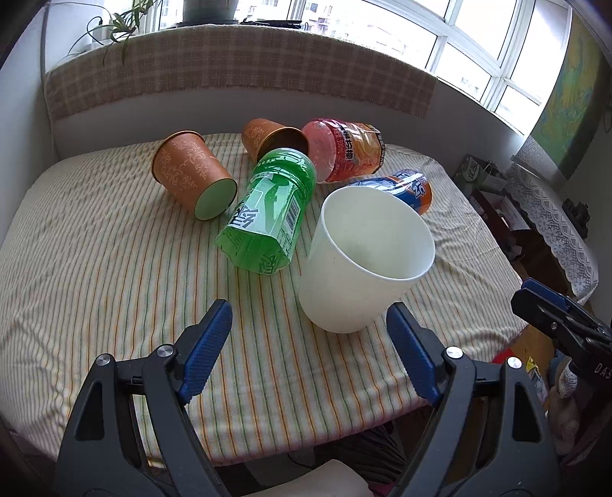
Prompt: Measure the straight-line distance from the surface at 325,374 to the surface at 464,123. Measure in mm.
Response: 774 mm

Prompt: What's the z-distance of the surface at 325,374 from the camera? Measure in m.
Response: 0.157 m

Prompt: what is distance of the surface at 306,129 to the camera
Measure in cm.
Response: 27.1 cm

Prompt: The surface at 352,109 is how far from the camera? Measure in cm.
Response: 46.2 cm

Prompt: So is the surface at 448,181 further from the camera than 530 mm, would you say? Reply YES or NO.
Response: NO

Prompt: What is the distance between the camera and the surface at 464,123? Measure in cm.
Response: 54.3 cm

